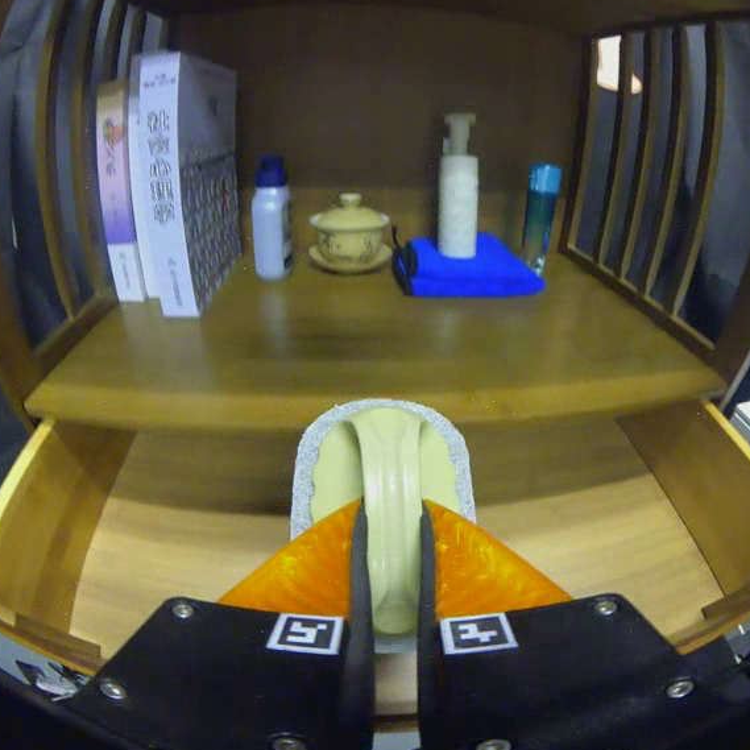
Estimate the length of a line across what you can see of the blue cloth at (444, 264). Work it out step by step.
True size ≈ 13.4 cm
Edges: (393, 264), (525, 264)
Apparent size = 525 - 393 = 132 px
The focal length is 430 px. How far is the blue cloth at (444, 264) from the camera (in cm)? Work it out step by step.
Distance = focal length · true size / apparent size = 430 · 13.4 / 132 = 43.7 cm
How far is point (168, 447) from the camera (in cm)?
33.4
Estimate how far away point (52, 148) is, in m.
0.214
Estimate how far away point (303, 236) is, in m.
0.503
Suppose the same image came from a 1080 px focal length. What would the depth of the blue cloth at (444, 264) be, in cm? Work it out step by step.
Distance = focal length · true size / apparent size = 1080 · 13.4 / 132 = 109.6 cm
